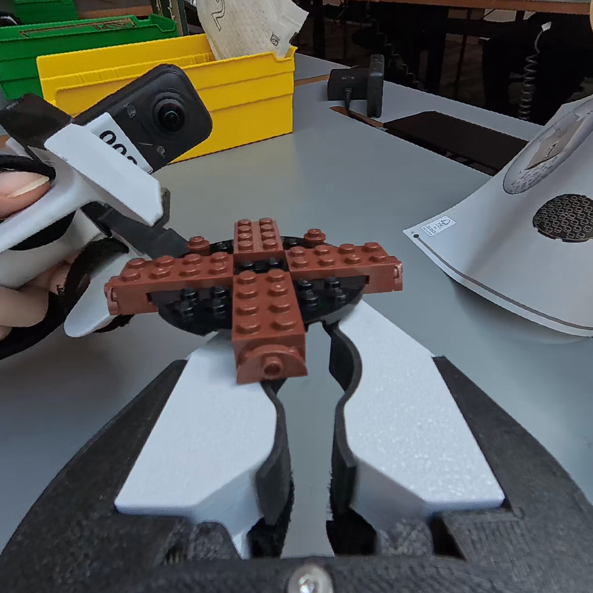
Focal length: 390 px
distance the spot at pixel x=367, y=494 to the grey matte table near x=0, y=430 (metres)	0.246
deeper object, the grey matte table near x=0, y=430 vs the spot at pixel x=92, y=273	grey matte table near x=0, y=430
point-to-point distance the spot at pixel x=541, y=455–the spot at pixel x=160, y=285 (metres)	0.095
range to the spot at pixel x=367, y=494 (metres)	0.068
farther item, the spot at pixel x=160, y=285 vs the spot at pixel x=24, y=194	spot at pixel x=24, y=194
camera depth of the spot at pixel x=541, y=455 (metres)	0.068
